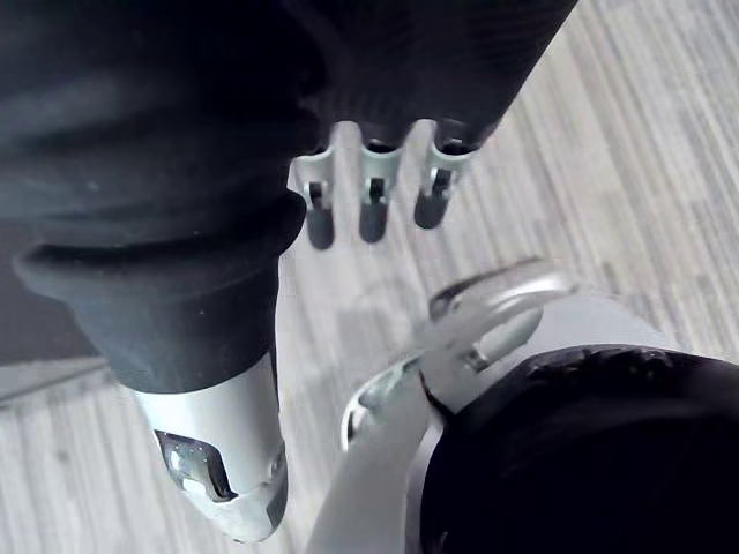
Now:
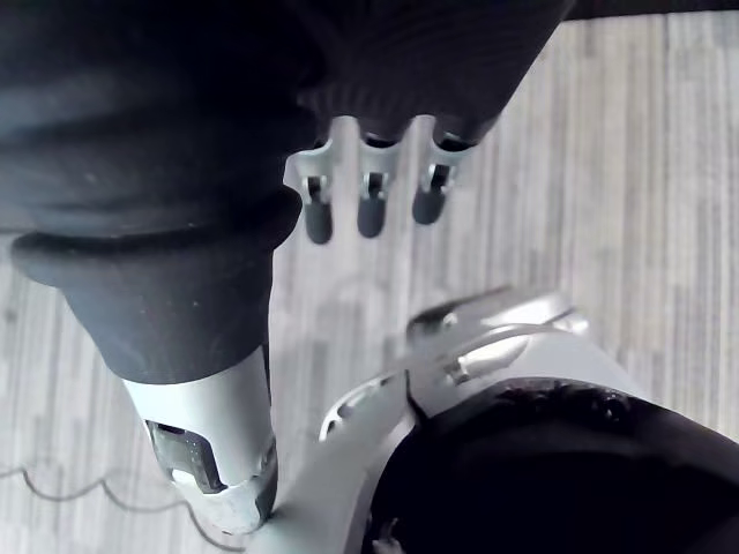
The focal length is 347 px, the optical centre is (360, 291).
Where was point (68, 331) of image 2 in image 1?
[120, 452]
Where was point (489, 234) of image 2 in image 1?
[485, 220]
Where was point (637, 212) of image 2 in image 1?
[623, 147]
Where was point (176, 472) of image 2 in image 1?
on the gripper
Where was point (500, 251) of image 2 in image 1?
[503, 231]
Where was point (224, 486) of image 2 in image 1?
on the gripper
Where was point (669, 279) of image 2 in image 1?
[681, 200]
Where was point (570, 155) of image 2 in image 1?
[535, 116]
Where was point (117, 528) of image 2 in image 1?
out of view
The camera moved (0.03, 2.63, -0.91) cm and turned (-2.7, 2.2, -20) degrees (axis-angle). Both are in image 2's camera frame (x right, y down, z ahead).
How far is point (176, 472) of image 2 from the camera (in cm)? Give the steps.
In image 1: it moves with the camera, so can't triangulate
Depth ≈ 8.1 cm
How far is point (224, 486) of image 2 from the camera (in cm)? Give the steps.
In image 1: it moves with the camera, so can't triangulate
Depth ≈ 8.4 cm
